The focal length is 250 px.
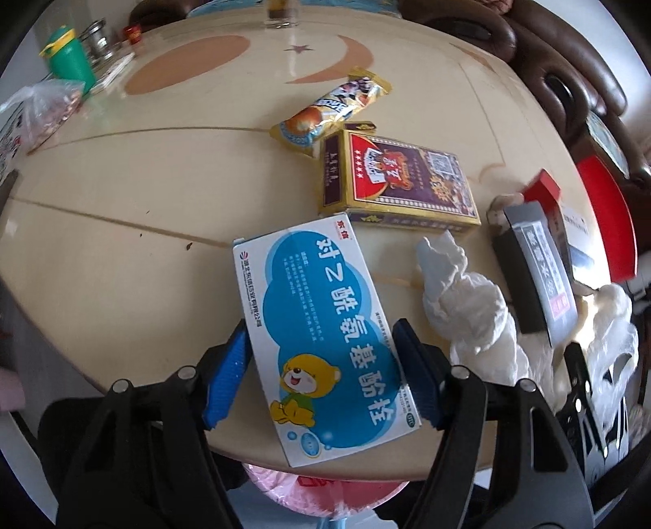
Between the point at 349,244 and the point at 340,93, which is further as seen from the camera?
the point at 340,93

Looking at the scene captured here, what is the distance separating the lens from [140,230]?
138 millimetres

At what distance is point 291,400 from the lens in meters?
0.09

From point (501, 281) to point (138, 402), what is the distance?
0.683ft

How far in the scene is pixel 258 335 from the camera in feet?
0.33

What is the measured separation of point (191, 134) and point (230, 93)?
0.07 meters

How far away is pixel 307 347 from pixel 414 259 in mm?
84

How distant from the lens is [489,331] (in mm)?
93

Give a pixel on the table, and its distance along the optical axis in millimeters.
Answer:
(122,228), 137 millimeters

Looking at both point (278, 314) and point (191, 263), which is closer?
point (278, 314)

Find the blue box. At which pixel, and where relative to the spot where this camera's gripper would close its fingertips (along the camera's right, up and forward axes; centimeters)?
[322, 330], offset (-0.1, 0.6, -2.9)

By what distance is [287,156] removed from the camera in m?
0.16

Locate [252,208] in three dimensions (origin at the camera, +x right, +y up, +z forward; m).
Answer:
(-0.045, 0.033, 0.148)

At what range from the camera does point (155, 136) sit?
0.17 meters

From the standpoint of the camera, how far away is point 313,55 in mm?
232

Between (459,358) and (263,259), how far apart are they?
0.350 ft

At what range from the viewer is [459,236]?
14.8cm

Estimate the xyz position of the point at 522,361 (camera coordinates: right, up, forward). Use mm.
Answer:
(103, -52, 93)
